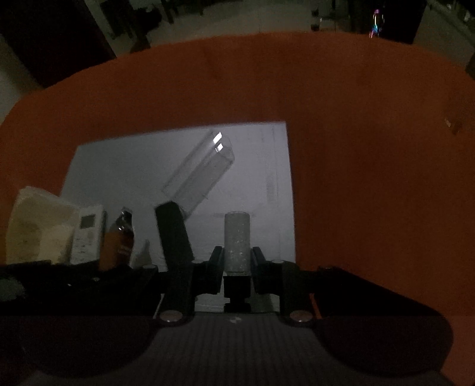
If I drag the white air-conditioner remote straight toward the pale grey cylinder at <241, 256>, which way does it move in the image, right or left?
right

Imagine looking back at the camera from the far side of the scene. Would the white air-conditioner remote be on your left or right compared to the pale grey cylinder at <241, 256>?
right

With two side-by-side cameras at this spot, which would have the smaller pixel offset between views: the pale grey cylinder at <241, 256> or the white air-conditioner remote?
the white air-conditioner remote

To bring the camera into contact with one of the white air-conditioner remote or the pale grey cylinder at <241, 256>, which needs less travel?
the pale grey cylinder

